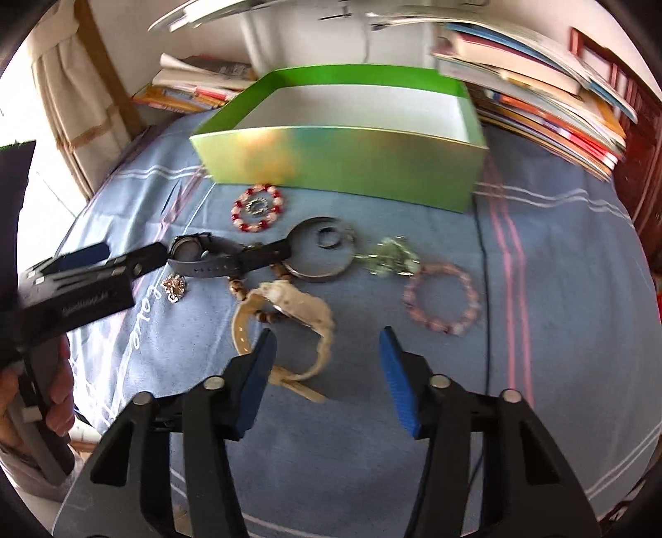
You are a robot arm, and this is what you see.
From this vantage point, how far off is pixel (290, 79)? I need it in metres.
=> ~0.31m
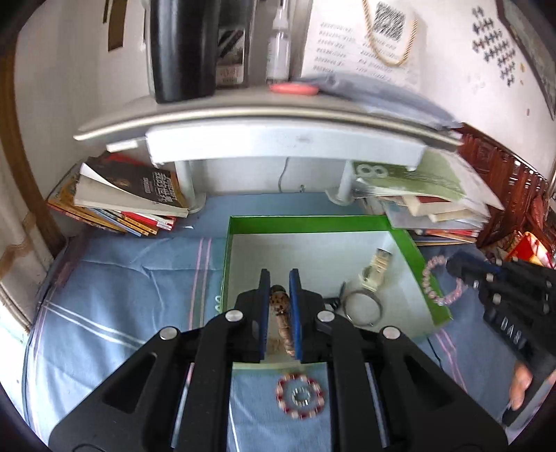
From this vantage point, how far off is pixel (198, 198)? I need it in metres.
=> ~0.45m
